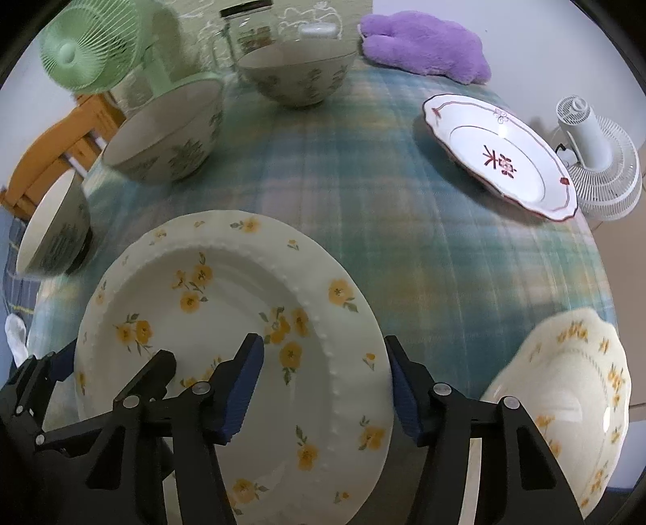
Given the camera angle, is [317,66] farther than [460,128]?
No

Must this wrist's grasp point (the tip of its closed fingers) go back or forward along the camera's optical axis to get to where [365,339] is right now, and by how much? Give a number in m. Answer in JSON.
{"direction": "back", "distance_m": 0.030}

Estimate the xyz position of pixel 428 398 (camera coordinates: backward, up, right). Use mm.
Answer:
(-71, -41, 36)

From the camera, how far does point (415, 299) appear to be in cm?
14.1

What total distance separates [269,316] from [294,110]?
0.757 feet

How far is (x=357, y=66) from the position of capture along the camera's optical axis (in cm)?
28.6

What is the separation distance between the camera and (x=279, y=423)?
0.348 ft

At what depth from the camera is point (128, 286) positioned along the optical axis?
0.403 feet

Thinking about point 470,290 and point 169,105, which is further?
point 169,105

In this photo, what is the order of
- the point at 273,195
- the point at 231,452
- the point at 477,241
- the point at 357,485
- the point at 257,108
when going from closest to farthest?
the point at 357,485, the point at 231,452, the point at 477,241, the point at 273,195, the point at 257,108

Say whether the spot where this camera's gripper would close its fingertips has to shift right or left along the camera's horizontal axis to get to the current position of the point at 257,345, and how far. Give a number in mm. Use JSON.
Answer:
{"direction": "left", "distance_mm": 30}

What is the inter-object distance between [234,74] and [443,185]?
0.403 metres

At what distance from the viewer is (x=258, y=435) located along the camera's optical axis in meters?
0.106

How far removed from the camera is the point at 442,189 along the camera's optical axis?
173 mm

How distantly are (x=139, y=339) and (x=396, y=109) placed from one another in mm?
320

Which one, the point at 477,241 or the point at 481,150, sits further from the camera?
the point at 481,150

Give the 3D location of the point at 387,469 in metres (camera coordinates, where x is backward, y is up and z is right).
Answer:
(-0.103, -0.106, 0.036)

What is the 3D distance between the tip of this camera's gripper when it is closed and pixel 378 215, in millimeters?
95

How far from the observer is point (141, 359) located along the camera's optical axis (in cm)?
12.4

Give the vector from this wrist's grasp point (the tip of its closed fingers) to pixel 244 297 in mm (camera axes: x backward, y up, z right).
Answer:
(0, 25, -43)

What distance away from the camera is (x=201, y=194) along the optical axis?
0.615ft

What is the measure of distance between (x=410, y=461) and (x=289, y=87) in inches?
11.74

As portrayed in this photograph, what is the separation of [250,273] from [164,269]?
0.197ft

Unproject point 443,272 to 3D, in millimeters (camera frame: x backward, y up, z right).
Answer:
(-146, 2, 78)

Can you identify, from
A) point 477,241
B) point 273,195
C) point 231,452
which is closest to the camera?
point 231,452

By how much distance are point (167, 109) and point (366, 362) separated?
27.9 cm

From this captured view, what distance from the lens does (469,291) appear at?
0.140 meters
